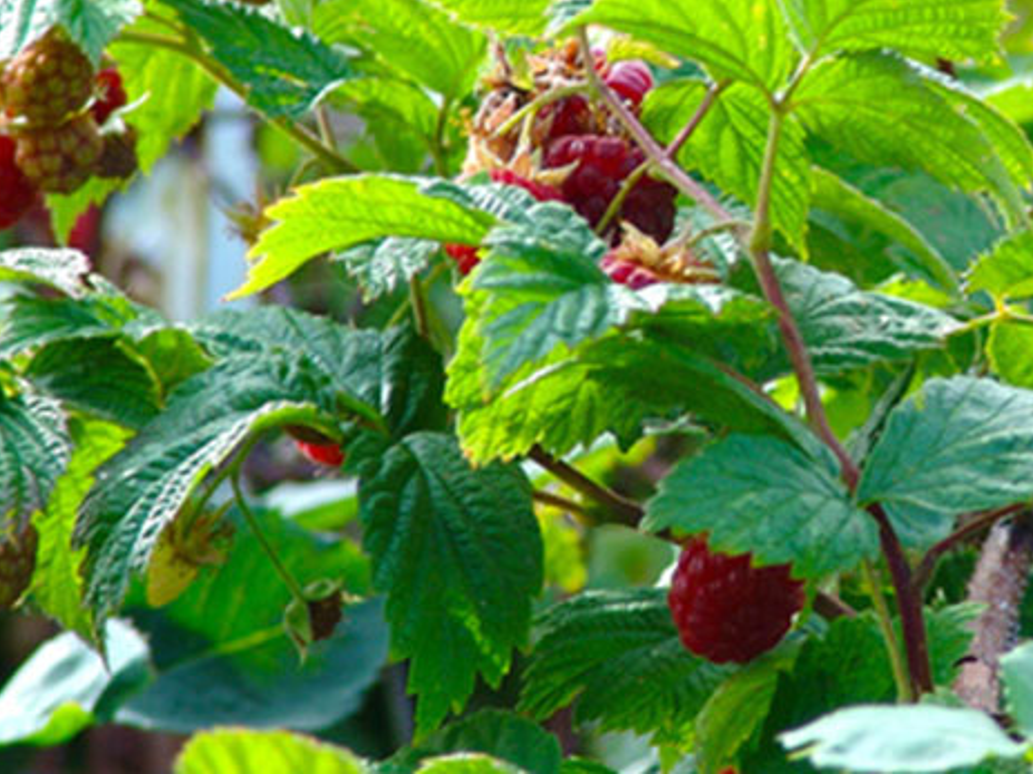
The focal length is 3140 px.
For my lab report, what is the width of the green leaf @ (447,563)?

roughly 0.026 meters

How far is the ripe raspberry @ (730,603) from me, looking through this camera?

roughly 0.462 meters

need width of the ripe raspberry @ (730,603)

roughly 0.019 meters

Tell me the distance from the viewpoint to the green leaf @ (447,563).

roughly 0.488 meters

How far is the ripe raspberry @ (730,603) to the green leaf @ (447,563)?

roughly 0.051 meters

